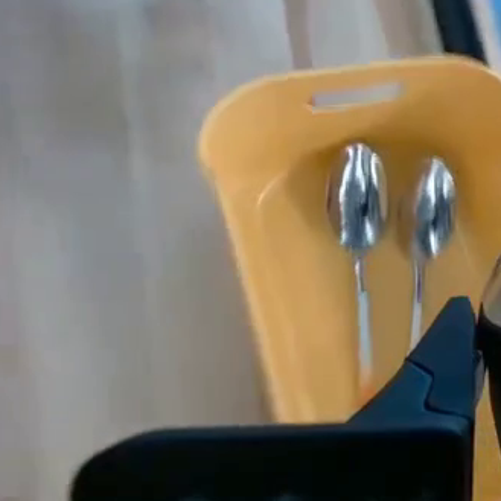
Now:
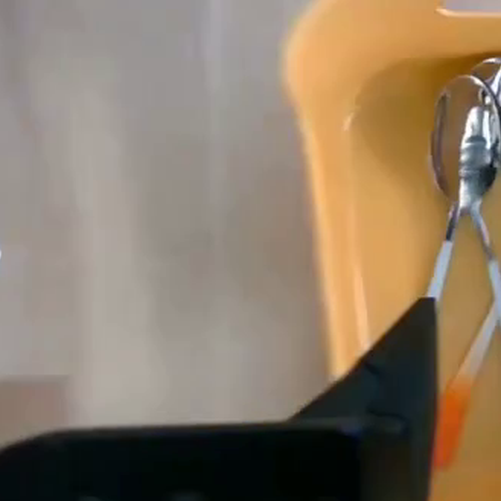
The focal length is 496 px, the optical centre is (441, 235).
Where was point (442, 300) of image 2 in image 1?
[357, 333]
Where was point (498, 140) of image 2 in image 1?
[374, 202]
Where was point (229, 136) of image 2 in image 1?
[161, 229]
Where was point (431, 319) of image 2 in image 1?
on the gripper
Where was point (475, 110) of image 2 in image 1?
[352, 176]
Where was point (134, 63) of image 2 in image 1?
[79, 185]
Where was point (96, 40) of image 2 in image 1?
[46, 172]
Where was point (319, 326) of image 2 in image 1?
[255, 374]
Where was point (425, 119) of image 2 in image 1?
[318, 194]
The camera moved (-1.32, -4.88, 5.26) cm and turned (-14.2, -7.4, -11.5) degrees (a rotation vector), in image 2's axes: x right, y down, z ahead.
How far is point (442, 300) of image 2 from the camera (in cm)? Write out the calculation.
Same point in image 1: (357, 333)
Lens distortion: small
With the camera's turn undone = (357, 333) rotated by (14.2, 7.4, 11.5) degrees = (417, 197)
Disparity in y = 197 − 300 = -103 px
Pixels from centre = 197 − 235 = -38 px
Depth = (focal length × move down − pixels from centre × move ahead) ÷ disparity = (496 × (-4.88) − (-38) × 5.26) ÷ (-103) = (-2420.48 − (-199.88)) ÷ (-103) = -2220.6 ÷ (-103) = 21.6 cm
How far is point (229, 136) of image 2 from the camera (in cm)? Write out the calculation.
Same point in image 1: (161, 229)
Lens distortion: small
With the camera's turn undone = (161, 229) rotated by (14.2, 7.4, 11.5) degrees = (248, 58)
Disparity in y = 58 − 136 = -78 px
Pixels from centre = 58 − 235 = -177 px
Depth = (focal length × move down − pixels from centre × move ahead) ÷ disparity = (496 × (-4.88) − (-177) × 5.26) ÷ (-78) = (-2420.48 − (-931.02)) ÷ (-78) = -1489.46 ÷ (-78) = 19.1 cm
